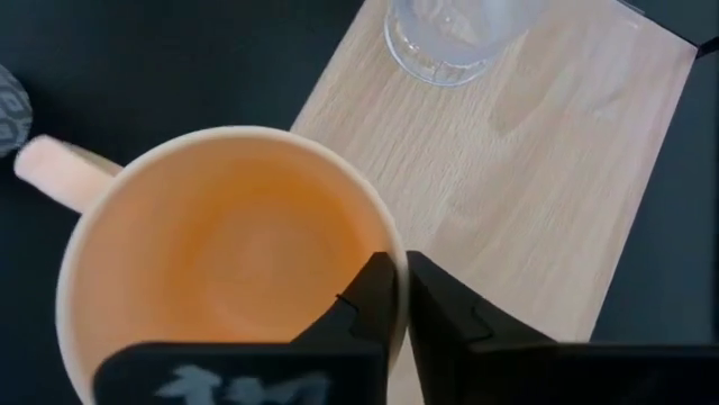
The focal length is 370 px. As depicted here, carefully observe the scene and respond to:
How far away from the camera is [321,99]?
19.7 centimetres

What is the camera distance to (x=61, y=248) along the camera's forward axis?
20.8cm

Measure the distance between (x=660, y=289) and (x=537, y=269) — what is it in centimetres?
13.6

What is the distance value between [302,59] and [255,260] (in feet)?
0.545

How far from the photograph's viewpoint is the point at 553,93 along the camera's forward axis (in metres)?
0.219

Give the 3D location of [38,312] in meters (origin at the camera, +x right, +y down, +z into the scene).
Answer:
(-0.180, 0.060, 0.202)

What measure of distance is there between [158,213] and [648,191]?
31.7 cm

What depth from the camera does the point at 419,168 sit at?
200mm

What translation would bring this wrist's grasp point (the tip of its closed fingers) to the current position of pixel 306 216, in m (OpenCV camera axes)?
(-0.029, -0.015, 0.015)

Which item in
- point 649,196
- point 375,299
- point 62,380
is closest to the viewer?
point 375,299

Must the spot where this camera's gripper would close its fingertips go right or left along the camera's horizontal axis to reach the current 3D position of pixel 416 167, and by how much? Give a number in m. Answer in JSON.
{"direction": "right", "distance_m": 0.021}

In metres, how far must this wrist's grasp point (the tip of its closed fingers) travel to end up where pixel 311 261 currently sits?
0.034

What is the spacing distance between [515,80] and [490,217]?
0.280 ft

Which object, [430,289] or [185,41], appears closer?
[430,289]

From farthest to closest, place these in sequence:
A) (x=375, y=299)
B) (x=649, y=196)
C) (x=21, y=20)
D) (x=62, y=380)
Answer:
(x=649, y=196) > (x=21, y=20) > (x=62, y=380) > (x=375, y=299)

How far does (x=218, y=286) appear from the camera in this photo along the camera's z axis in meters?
0.123

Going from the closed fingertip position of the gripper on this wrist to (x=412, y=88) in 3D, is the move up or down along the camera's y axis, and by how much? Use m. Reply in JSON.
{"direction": "up", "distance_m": 0.085}

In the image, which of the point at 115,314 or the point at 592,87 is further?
the point at 592,87

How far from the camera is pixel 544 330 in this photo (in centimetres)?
19.9

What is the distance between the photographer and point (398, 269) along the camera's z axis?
95mm

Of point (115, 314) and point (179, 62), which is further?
point (179, 62)

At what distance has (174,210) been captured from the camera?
0.106 meters

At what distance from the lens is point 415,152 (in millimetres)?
201

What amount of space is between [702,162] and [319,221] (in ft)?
1.062

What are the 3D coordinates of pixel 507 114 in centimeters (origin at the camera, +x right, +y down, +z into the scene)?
(8.7, -5.4, 21.3)

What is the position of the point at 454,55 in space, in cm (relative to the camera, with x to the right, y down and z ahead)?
(5.6, -8.7, 21.1)

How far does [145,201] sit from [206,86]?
0.161 m
